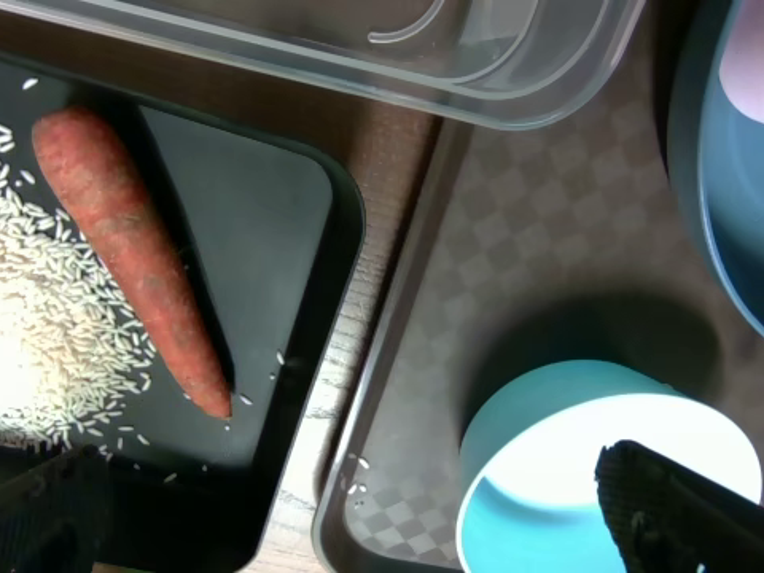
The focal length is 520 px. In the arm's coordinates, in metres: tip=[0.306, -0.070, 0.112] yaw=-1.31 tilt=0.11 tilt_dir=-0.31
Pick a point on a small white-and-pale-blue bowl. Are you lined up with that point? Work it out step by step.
Small white-and-pale-blue bowl: pixel (581, 405)
Spot straight below the gripper: (332, 276)
Offset right in the picture ≈ 0.086 m
Offset up in the picture ≈ -0.035 m
Picture right, in the arm's axes = (cos(yaw), sin(yaw)) = (cos(-1.31), sin(-1.31)) = (0.258, -0.966)
Picture up, in the arm's axes = (-sin(yaw), cos(yaw)) = (0.966, 0.258)
Move = offset right × picture right + offset up × picture up = 0.086 × (0.258, -0.966) + (-0.035) × (0.966, 0.258) = (-0.012, -0.092) m
Goal = tip + move = (0.306, -0.070) + (-0.012, -0.092) = (0.294, -0.162) m
Length of the move = √((-0.012)² + (-0.092)²) = 0.093 m
Lined up (within 0.02 m)? 0.093 ≥ 0.02, so no
